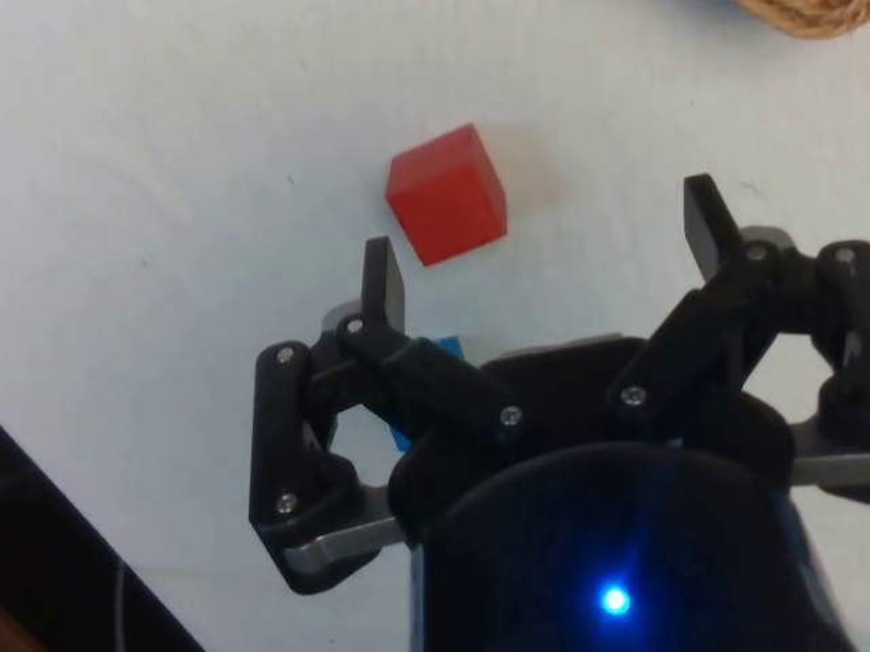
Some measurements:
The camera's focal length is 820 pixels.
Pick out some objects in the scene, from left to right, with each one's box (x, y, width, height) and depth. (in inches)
red cube: [386, 125, 121, 141], 16.5 in
blue block: [390, 336, 74, 116], 20.9 in

